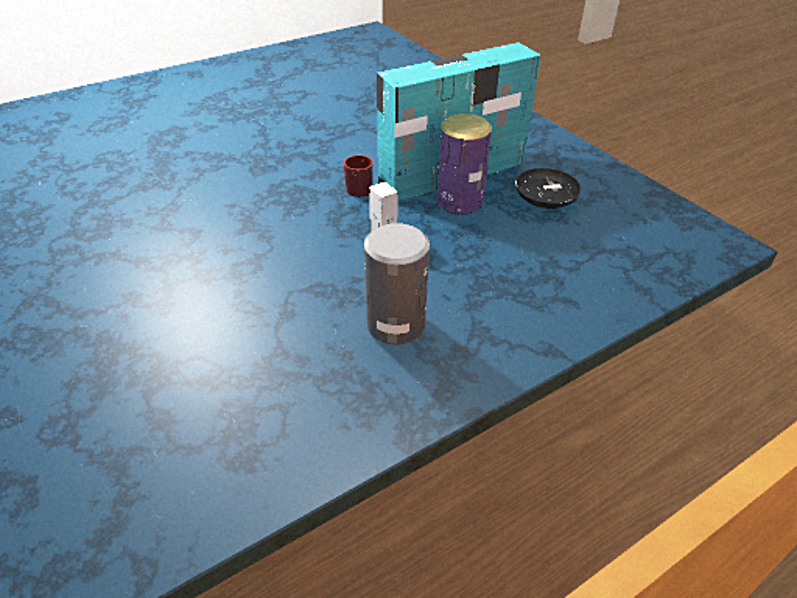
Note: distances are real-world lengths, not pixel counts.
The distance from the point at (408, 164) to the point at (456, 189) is 7.8 cm.
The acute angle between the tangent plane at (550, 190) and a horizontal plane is 0 degrees.
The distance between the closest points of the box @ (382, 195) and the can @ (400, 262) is 12.0 cm.
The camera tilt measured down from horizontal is 43 degrees.
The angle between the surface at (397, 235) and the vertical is 90 degrees.
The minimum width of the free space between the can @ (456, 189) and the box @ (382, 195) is 8.7 cm.
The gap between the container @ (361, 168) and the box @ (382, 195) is 7.8 cm.
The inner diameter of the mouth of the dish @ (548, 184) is 9.0 cm.
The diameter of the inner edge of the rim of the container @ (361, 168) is 3.7 cm.
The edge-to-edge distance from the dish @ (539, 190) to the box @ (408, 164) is 3.6 cm.
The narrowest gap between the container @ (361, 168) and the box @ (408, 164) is 0.9 cm.
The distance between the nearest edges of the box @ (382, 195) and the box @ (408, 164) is 5.9 cm.
